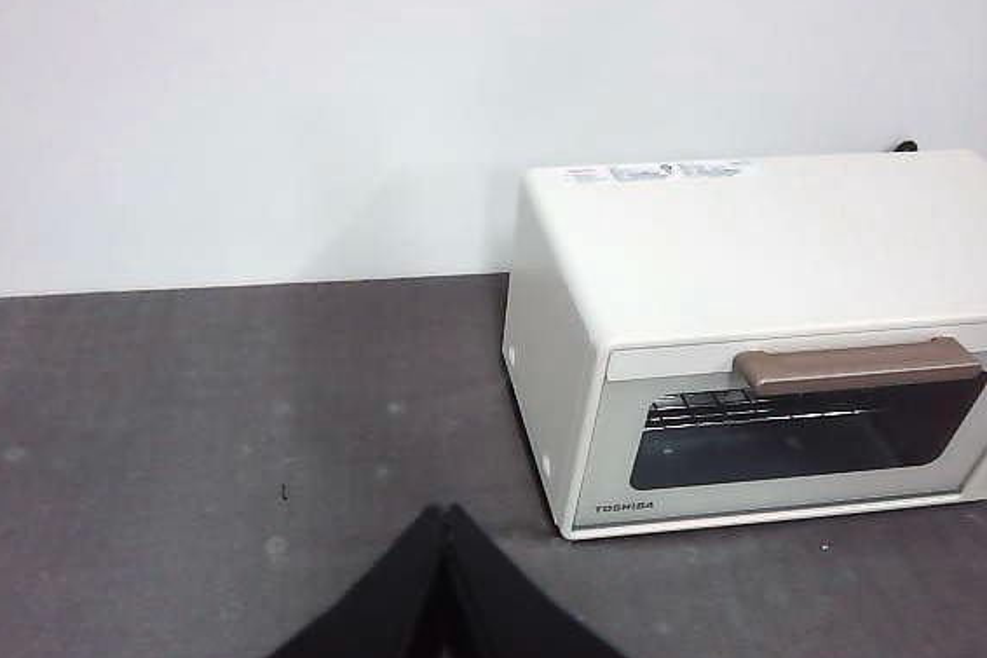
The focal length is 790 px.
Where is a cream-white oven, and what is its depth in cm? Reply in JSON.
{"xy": [745, 341], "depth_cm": 44.9}
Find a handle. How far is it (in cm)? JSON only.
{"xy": [775, 372], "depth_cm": 44.3}
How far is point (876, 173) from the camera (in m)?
0.593
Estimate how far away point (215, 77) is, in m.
0.693
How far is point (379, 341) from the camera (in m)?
0.767
